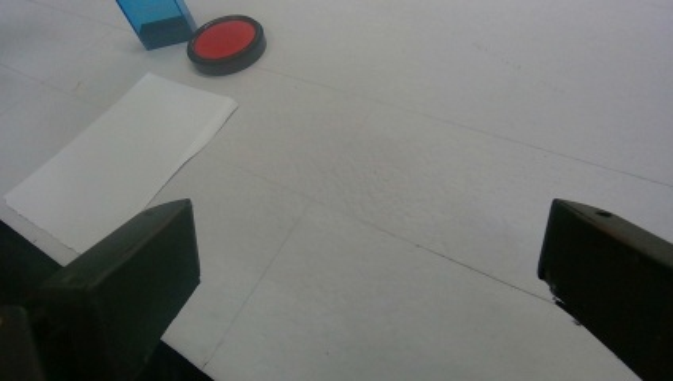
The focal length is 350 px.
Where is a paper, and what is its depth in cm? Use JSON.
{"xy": [97, 184], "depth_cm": 24.4}
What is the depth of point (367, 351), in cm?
16.4
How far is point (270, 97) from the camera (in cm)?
26.9
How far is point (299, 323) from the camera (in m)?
0.17
